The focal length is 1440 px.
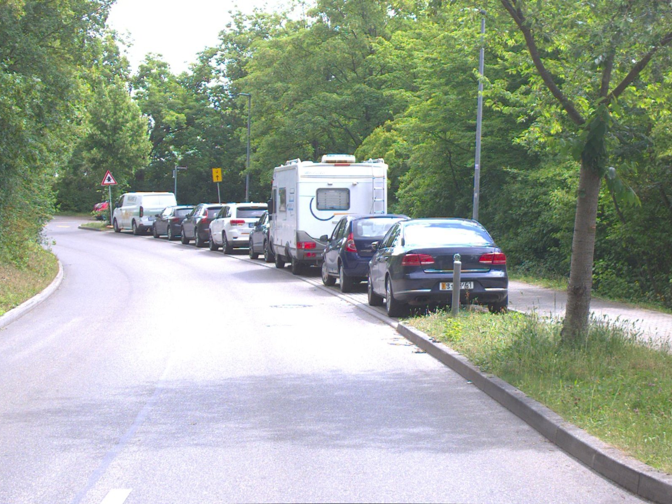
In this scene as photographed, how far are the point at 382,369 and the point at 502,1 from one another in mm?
3991

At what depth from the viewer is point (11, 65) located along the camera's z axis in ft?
95.7

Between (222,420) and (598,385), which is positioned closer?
(222,420)

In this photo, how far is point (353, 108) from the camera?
65071 millimetres

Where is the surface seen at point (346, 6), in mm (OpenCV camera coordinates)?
(446, -10318, 60939)

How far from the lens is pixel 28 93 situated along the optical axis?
2717 cm

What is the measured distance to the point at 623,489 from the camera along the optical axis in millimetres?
8210

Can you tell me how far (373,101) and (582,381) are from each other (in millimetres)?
46318

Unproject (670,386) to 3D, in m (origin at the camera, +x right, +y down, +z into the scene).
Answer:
(2.74, 1.10, 11.82)

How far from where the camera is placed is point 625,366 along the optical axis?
41.4 feet

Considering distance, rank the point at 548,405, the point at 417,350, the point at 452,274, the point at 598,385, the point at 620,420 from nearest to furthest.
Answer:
the point at 620,420 → the point at 548,405 → the point at 598,385 → the point at 417,350 → the point at 452,274

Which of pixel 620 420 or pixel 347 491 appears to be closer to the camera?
pixel 347 491

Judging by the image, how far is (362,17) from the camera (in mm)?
59443

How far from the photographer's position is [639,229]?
26.3 metres

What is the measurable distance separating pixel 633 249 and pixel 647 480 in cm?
2053

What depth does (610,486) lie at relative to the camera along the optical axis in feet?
27.4

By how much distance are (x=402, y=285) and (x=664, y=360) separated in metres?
8.76

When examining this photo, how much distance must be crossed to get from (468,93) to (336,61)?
19391mm

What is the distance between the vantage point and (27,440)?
10.1 metres

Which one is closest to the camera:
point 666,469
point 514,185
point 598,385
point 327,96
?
point 666,469

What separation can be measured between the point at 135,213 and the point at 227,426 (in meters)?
58.3

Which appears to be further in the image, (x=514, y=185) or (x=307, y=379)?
(x=514, y=185)

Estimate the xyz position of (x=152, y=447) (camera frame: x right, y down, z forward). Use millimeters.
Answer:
(-1255, 1333, 9868)
